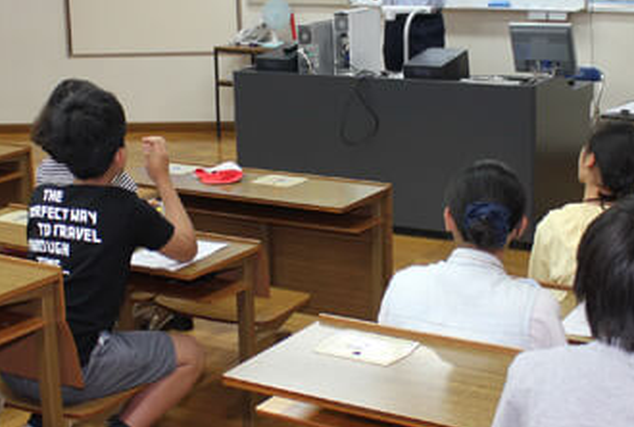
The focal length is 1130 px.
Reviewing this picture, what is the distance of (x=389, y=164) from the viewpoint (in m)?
5.84

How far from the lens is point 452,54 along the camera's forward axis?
574 centimetres

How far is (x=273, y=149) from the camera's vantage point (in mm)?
6166

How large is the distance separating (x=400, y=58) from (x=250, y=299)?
3.51 meters

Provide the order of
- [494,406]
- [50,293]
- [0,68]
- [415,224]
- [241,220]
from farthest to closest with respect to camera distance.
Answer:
[0,68] → [415,224] → [241,220] → [50,293] → [494,406]

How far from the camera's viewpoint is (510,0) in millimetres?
7436

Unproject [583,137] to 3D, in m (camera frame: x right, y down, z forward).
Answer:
(1.40, -0.40, 5.99)

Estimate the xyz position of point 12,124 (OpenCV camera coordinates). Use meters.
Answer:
(-2.50, -0.73, 9.14)

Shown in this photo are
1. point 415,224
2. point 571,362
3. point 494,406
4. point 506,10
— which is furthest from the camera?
point 506,10

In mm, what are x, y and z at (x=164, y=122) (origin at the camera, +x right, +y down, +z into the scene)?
(-1208, -721, 8834)

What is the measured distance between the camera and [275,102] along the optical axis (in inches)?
240

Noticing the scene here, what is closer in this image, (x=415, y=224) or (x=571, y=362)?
(x=571, y=362)

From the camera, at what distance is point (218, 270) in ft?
11.8

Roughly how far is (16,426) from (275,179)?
4.23 feet

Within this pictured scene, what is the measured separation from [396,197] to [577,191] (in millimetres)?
939

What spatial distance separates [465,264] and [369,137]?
3360 millimetres

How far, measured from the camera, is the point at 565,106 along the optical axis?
5.73 metres

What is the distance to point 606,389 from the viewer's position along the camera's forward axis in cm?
158

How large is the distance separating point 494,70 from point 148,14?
2.73 metres

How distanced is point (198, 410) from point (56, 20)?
18.4 ft

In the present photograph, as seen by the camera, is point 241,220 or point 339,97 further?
point 339,97

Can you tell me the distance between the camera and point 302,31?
5942 mm

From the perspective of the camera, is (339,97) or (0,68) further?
(0,68)
